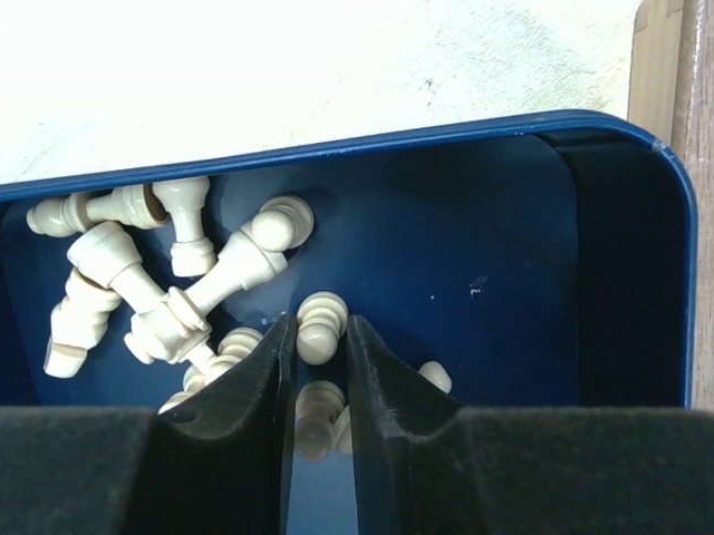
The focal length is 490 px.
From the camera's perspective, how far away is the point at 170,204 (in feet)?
0.438

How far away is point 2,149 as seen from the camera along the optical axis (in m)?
0.148

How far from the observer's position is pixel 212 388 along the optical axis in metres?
0.088

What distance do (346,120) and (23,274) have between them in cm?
11.7

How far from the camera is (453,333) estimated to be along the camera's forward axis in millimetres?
152

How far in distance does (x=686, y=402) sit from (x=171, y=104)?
5.83 inches

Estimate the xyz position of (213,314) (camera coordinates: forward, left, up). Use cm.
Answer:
(15.4, 4.7, -1.5)

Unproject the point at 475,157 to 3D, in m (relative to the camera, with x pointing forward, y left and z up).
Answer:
(0.140, -0.033, 0.031)

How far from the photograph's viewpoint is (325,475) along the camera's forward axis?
0.166m

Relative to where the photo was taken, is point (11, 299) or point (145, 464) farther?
point (11, 299)

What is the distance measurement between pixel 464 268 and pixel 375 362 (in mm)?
57

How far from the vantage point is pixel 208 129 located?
0.145 meters

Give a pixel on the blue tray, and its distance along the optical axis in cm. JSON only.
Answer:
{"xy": [626, 268], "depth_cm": 11.3}

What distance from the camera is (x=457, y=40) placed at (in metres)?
0.137

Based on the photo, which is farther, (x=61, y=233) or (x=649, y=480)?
(x=61, y=233)

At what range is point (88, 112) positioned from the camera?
0.145 m

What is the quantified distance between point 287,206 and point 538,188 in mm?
71

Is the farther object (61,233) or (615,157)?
(61,233)
